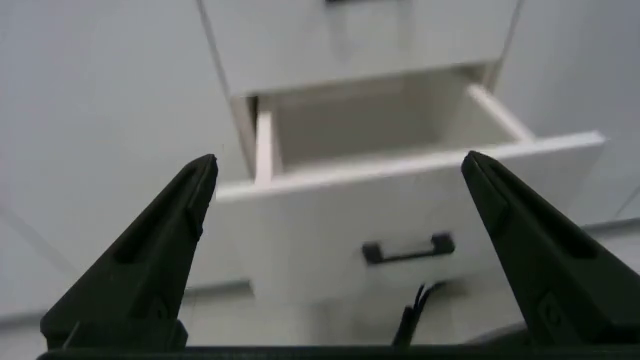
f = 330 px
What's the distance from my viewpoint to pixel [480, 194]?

4.7 inches.

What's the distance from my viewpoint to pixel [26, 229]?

20.6 inches.

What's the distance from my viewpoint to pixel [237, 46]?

14.9 inches.

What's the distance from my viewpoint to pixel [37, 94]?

15.3 inches.

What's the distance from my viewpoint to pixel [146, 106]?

16.2 inches.

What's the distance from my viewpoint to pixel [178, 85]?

15.7 inches.

